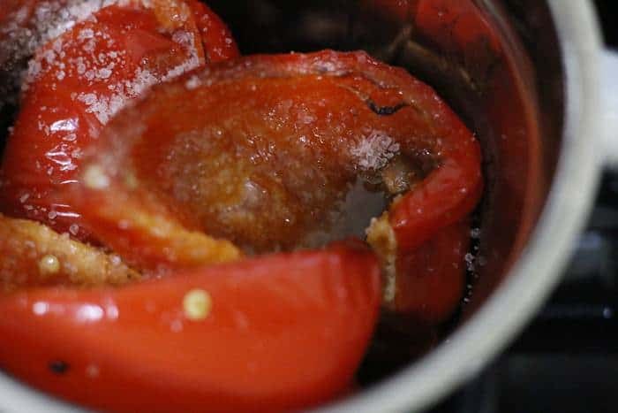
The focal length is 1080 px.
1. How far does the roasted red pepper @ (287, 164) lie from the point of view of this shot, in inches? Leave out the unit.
8.4
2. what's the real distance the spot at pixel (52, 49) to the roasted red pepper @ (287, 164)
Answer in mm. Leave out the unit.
57
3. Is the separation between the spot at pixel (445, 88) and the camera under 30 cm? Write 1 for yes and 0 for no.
1
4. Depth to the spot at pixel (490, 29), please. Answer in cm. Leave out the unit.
20.7
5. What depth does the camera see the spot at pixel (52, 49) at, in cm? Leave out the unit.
22.6
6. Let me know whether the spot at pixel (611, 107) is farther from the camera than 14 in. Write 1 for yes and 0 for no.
0
